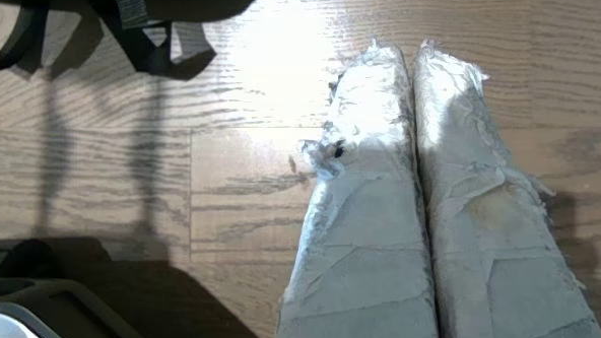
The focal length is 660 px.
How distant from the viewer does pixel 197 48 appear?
2.128 feet

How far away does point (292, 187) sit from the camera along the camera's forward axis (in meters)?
0.646

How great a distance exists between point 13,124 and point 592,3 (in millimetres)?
581

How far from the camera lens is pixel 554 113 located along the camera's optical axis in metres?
0.611

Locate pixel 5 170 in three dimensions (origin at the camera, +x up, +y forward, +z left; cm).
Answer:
(0.0, 67.8, 29.2)

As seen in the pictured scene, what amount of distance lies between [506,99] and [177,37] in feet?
1.073

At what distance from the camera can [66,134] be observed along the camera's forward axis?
0.669 m

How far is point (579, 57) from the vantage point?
1.983 ft

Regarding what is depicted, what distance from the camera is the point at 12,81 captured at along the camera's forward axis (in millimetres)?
672

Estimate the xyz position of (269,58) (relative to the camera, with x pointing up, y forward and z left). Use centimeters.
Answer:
(10.9, 64.2, 3.0)

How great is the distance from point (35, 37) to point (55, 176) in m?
0.139

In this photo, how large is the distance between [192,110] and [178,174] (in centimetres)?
6.4

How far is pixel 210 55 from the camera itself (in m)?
0.649

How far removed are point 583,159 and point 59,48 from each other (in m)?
0.525

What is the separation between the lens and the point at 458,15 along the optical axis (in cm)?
61.7

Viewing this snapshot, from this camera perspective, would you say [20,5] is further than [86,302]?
Yes

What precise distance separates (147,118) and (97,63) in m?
0.074

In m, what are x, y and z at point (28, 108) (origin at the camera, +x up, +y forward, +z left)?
(0.062, 0.672, 0.270)

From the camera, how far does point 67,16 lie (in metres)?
0.661
